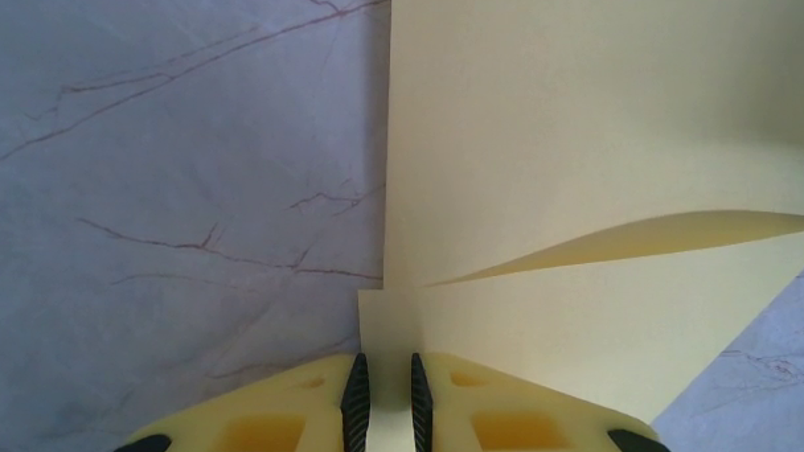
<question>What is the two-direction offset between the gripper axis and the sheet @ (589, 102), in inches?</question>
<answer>right: 1.5 inches / up: 1.7 inches</answer>
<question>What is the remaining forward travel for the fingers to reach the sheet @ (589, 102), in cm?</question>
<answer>around 2.4 centimetres</answer>
